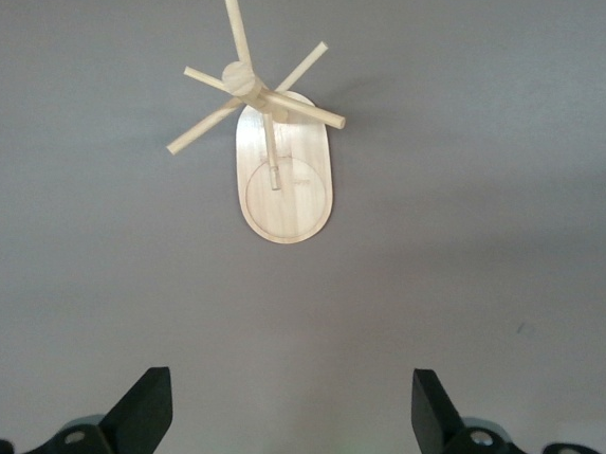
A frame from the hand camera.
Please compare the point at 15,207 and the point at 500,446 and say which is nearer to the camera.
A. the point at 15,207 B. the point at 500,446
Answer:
B. the point at 500,446
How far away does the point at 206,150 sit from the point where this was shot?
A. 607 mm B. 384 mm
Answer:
A. 607 mm
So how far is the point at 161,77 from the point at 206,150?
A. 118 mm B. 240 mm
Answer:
A. 118 mm
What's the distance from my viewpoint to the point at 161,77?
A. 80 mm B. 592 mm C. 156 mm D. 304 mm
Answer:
B. 592 mm
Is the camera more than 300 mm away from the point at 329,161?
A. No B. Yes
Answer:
B. Yes
